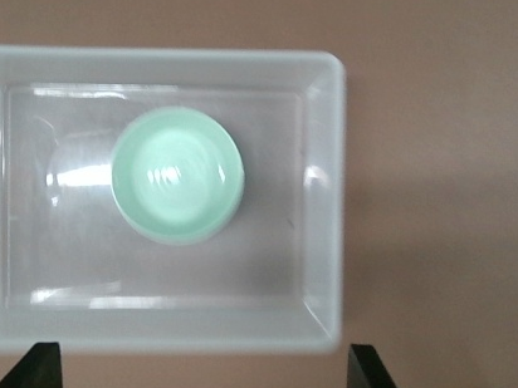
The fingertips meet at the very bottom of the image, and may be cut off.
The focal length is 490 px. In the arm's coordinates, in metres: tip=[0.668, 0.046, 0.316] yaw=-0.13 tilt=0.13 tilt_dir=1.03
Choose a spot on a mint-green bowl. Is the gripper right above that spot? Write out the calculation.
Mint-green bowl: pixel (176, 162)
Going straight down, the gripper lands at: (209, 262)
Gap right in the picture ≈ -0.031 m
Gap up in the picture ≈ 0.100 m
Picture right, in the arm's axes = (cos(yaw), sin(yaw)) = (cos(-0.13), sin(-0.13)) = (0.992, -0.130)
Picture up, in the arm's axes = (-sin(yaw), cos(yaw)) = (0.130, 0.992)
Move = gap right × picture right + gap up × picture up = -0.031 × (0.992, -0.130) + 0.100 × (0.130, 0.992) = (-0.018, 0.103) m
New position = tip + move = (0.668, 0.046) + (-0.018, 0.103) = (0.650, 0.149) m
Length of the move = √((-0.018)² + 0.103²) = 0.105 m
Lined up (within 0.02 m)? 0.105 ≥ 0.02, so no
